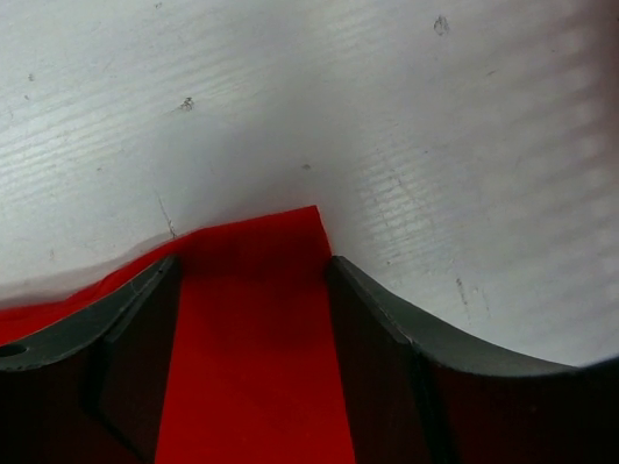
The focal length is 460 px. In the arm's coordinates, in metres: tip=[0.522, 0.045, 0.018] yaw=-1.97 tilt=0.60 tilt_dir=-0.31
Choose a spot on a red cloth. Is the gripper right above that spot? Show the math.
Red cloth: pixel (254, 401)
Spot straight below the gripper: (253, 266)
Error right in the image ≈ 0.000 m
Error up in the image ≈ -0.055 m
Image right, in the arm's axes = (cos(yaw), sin(yaw)) = (cos(-1.97), sin(-1.97)) = (-0.389, -0.921)
Image up, in the arm's axes = (-sin(yaw), cos(yaw)) = (0.921, -0.389)
Move = error right × image right + error up × image up = 0.000 × (-0.389, -0.921) + (-0.055) × (0.921, -0.389) = (-0.051, 0.021) m
Target = tip + move = (0.522, 0.045) + (-0.051, 0.021) = (0.471, 0.066) m
Length of the move = √((-0.051)² + 0.021²) = 0.055 m
Lined up (within 0.02 m)? 0.055 ≥ 0.02, so no
